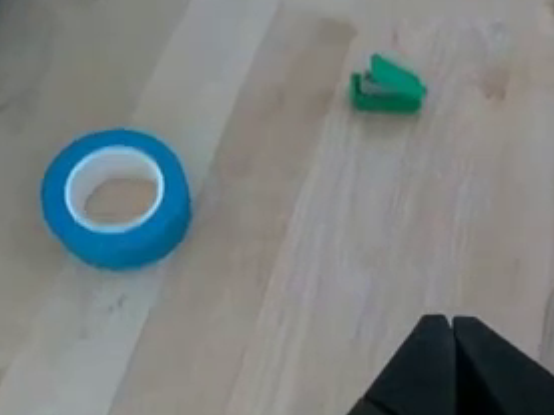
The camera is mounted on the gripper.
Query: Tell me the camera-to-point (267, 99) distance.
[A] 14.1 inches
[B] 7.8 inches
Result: [A]
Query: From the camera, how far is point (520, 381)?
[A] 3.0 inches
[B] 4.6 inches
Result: [A]
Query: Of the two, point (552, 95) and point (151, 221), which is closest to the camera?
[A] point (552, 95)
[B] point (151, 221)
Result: [B]
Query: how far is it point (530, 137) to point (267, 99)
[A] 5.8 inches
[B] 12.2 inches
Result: [A]
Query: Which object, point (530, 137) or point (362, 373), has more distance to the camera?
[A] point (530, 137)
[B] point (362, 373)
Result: [A]
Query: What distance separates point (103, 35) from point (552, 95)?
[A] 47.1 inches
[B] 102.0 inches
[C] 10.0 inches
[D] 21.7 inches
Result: [C]
